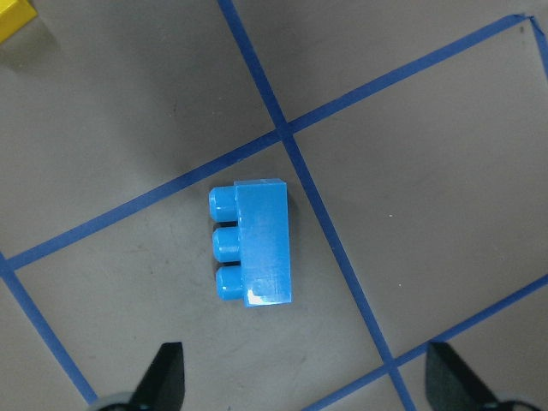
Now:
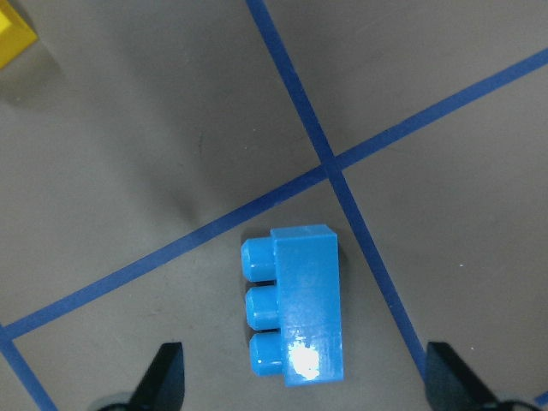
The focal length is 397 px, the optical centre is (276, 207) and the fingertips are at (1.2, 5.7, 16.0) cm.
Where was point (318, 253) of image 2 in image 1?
[270, 197]
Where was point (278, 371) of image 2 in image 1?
[239, 295]
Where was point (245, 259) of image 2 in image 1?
[212, 203]
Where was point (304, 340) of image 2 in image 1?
[260, 270]
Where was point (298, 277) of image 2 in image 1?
[255, 218]
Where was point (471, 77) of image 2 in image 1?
[399, 61]
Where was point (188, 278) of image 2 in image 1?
[165, 220]
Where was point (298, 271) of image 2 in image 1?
[255, 212]
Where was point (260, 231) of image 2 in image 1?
[225, 182]
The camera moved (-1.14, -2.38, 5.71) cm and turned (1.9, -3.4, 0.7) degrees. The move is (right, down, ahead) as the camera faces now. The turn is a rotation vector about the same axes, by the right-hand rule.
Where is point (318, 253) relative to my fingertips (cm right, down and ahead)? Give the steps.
Same point in image 1: (270, 197)
Lens distortion: small
With the camera's turn undone = (270, 197) rotated by (-1.9, 3.4, -0.7) degrees = (294, 210)
Disparity in y = 210 - 253 = -43 px
Pixels from centre = 210 - 207 = 3 px
Depth = (focal length × move down - pixels from centre × move ahead) / disparity = (397 × (-2.38) - 3 × 5.71) / (-43) = (-944.86 - 17.13) / (-43) = -961.99 / (-43) = 22.4 cm
Right of the camera = (x - centre x) × depth / focal length = (318 - 276) × 22.4 / 397 = 2.4 cm
Down from the camera = (y - centre y) × depth / focal length = (253 - 207) × 22.4 / 397 = 2.6 cm
From the fingertips = (right, down, depth) - fingertips = (2.4, 2.6, 22.4) - (1.2, 5.7, 16.0) = (1.2, -3.1, 6.4) cm
Would the fingertips close on that exact spot? no
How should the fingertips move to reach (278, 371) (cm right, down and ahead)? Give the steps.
Same point in image 1: (239, 295)
Lens distortion: small
With the camera's turn undone = (239, 295) rotated by (-1.9, 3.4, -0.7) degrees = (264, 309)
Disparity in y = 309 - 371 = -62 px
Pixels from centre = 309 - 207 = 102 px
Depth = (focal length × move down - pixels from centre × move ahead) / disparity = (397 × (-2.38) - 102 × 5.71) / (-62) = (-944.86 - 582.42) / (-62) = -1527.28 / (-62) = 24.6 cm
Right of the camera = (x - centre x) × depth / focal length = (278 - 276) × 24.6 / 397 = 0.1 cm
Down from the camera = (y - centre y) × depth / focal length = (371 - 207) × 24.6 / 397 = 10.2 cm
From the fingertips = (right, down, depth) - fingertips = (0.1, 10.2, 24.6) - (1.2, 5.7, 16.0) = (-1.1, 4.5, 8.6) cm
Would the fingertips close on that exact spot? no
